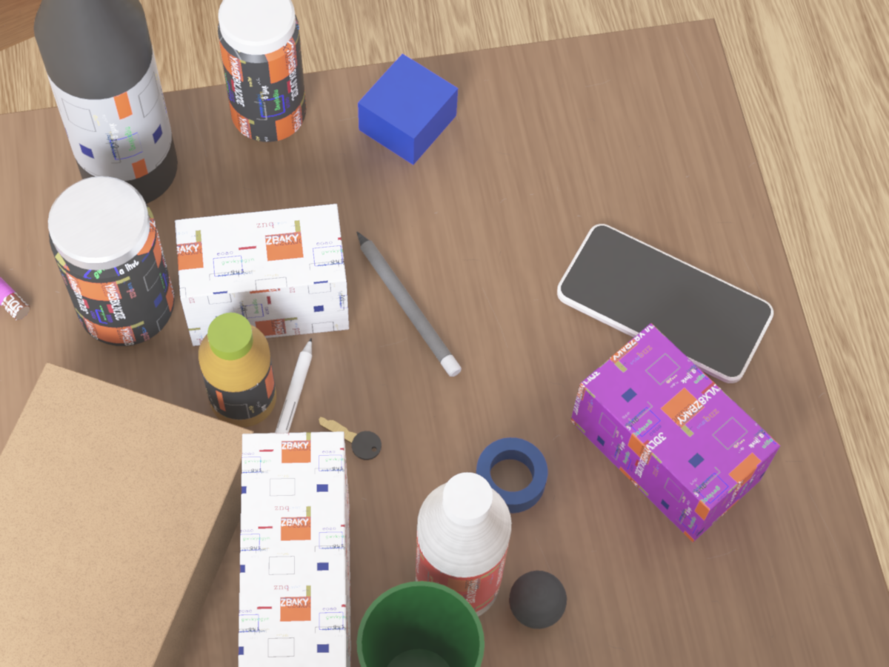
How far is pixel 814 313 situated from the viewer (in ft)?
7.54

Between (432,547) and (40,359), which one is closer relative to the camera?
(432,547)

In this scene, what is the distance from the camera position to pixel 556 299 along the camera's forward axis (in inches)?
49.47

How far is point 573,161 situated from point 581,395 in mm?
232

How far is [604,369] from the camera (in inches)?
45.49

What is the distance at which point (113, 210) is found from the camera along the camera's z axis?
112.5 cm

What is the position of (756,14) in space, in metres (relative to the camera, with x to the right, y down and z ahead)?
(0.475, -0.486, 2.514)

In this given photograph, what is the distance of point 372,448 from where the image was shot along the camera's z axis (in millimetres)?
1200

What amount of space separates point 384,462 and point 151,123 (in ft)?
0.98

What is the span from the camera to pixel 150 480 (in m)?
1.11

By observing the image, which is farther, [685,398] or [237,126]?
[237,126]

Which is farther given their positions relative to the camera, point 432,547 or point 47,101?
point 47,101

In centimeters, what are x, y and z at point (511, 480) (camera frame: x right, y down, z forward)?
(4.8, 10.6, 119.2)

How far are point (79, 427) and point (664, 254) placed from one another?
459 mm

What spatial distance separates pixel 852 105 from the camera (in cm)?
244.7

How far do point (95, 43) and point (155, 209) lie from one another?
0.20 metres

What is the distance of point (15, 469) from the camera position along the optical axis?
110.9 cm
